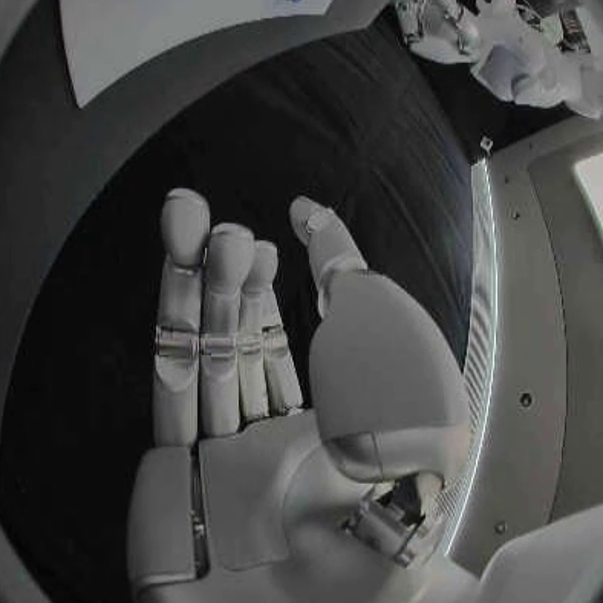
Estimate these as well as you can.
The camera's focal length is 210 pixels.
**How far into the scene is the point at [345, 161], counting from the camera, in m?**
0.849 metres

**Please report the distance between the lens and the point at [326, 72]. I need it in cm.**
85.5 centimetres

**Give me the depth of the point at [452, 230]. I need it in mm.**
1381 millimetres

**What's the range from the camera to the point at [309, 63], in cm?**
80.3 centimetres

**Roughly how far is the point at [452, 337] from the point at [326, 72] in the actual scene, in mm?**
1571 millimetres

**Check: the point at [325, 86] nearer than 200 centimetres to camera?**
yes

